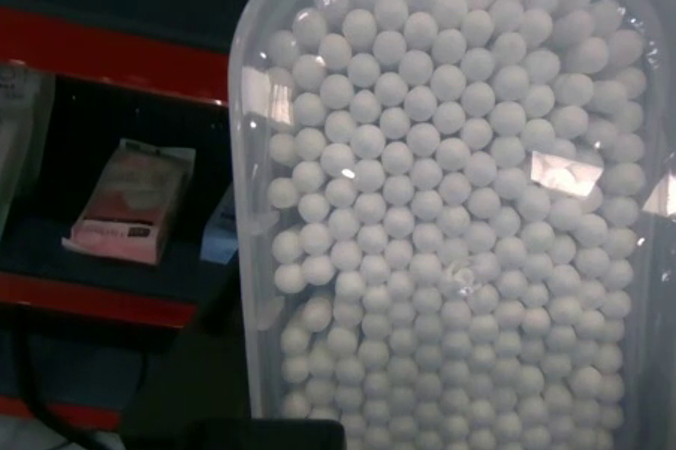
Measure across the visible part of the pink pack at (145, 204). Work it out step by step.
Real size ≈ 12.6 cm
Edge pixels: (95, 185), (174, 215)
Apparent size = √((174 − 95)² + (215 − 185)²) = 85 px
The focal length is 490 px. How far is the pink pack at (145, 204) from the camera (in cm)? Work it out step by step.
Distance from the camera = focal length × real size ÷ apparent size = 490 × 12.6 ÷ 85 = 72.6 cm
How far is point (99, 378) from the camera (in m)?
0.91
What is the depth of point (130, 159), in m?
0.76
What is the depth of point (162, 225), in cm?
69.0
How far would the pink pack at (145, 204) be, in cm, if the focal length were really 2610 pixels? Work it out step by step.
Distance from the camera = focal length × real size ÷ apparent size = 2610 × 12.6 ÷ 85 = 386.9 cm
